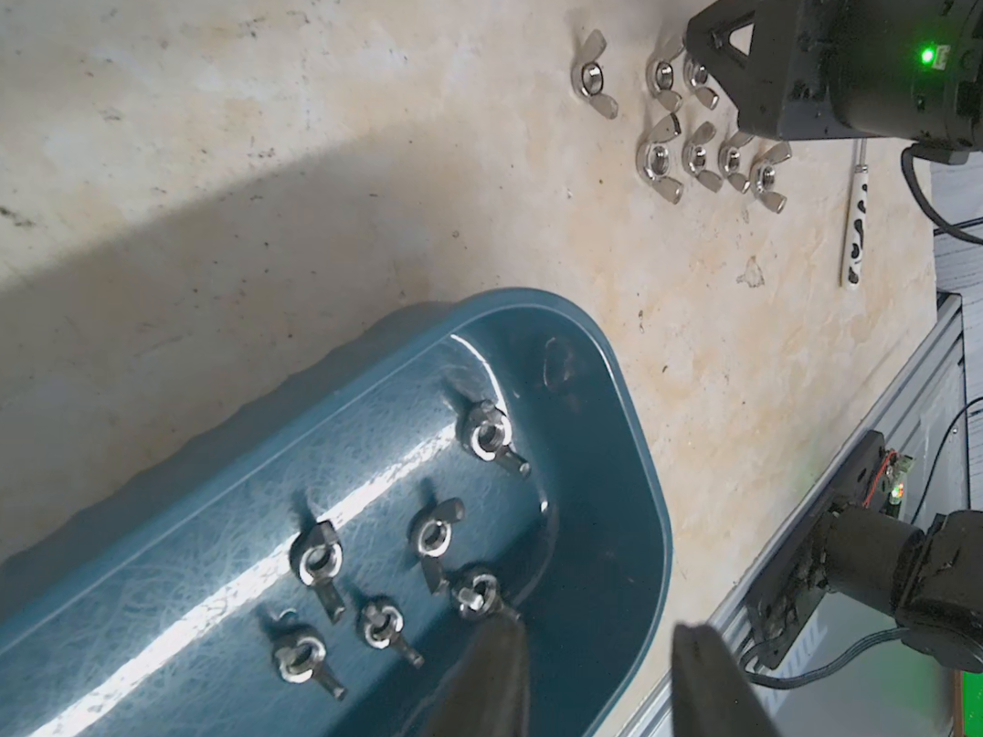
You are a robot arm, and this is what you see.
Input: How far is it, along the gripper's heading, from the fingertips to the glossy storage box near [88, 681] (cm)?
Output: About 4.5cm.
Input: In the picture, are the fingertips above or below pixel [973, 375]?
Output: Below.
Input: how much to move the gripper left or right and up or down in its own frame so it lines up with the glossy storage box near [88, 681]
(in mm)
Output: 139mm left; 83mm down.
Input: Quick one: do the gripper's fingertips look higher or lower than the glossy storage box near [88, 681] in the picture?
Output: Higher.
